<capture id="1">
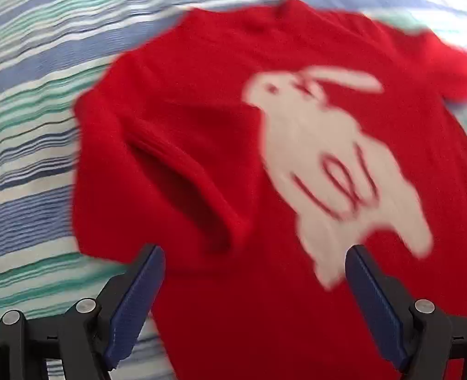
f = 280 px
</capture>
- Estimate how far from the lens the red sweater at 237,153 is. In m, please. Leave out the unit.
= 0.222
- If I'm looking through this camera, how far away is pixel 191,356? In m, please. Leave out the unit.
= 0.164
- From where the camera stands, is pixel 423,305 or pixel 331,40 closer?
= pixel 423,305
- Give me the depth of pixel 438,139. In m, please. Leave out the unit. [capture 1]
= 0.239
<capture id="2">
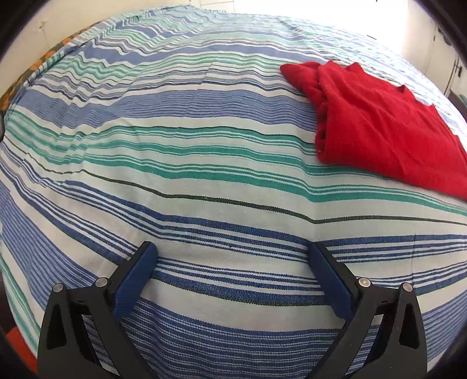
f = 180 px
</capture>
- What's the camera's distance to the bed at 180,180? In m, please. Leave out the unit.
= 0.109
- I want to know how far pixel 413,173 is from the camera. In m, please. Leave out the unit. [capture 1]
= 0.220
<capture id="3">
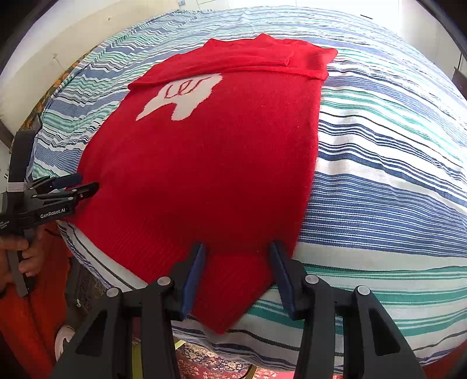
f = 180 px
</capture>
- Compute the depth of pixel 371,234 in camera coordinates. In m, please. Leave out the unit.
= 0.087
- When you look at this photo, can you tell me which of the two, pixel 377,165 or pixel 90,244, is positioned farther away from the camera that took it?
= pixel 90,244
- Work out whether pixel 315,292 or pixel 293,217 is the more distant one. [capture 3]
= pixel 293,217
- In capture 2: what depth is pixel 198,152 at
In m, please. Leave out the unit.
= 0.121
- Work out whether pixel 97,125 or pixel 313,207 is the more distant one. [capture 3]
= pixel 97,125
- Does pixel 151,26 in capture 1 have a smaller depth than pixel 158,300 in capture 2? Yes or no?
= no
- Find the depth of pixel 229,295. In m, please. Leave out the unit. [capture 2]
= 0.071
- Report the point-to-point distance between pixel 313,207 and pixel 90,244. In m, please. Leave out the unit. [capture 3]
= 0.196
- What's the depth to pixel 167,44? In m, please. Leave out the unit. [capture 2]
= 0.311
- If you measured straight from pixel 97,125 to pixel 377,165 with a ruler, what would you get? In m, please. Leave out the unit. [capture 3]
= 0.444
